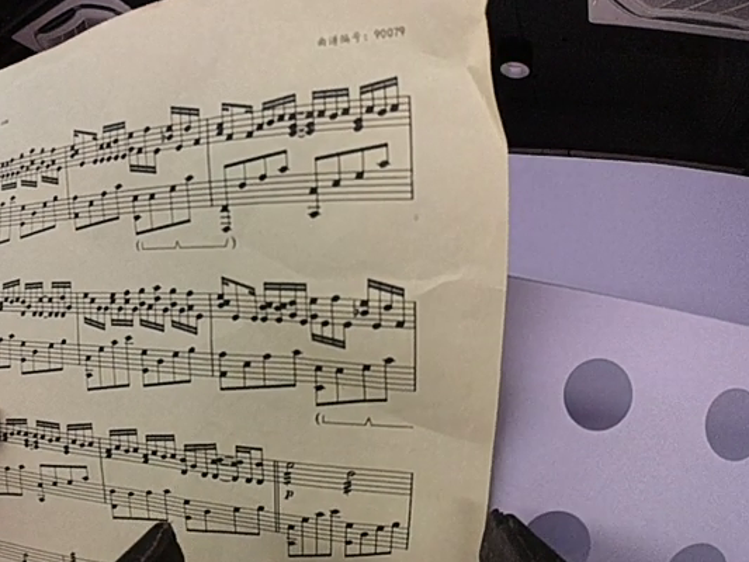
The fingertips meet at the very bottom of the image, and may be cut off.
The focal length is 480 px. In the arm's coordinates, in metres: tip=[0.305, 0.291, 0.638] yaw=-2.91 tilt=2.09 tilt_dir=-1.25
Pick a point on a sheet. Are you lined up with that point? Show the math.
Sheet: at (208, 247)
Where the gripper would land, going straight down: (334, 545)
Error right in the image ≈ -0.042 m
Error up in the image ≈ 0.025 m
Image right, in the arm's axes = (cos(yaw), sin(yaw)) = (cos(-2.91), sin(-2.91)) = (-0.973, -0.230)
Image up, in the arm's axes = (-sin(yaw), cos(yaw)) = (0.230, -0.973)
Move = error right × image right + error up × image up = -0.042 × (-0.973, -0.230) + 0.025 × (0.230, -0.973) = (0.047, -0.015) m
Goal = tip + move = (0.305, 0.291) + (0.047, -0.015) = (0.352, 0.276) m
Length of the move = √(0.047² + (-0.015)²) = 0.049 m
Lined up (within 0.02 m)? 0.049 ≥ 0.02, so no
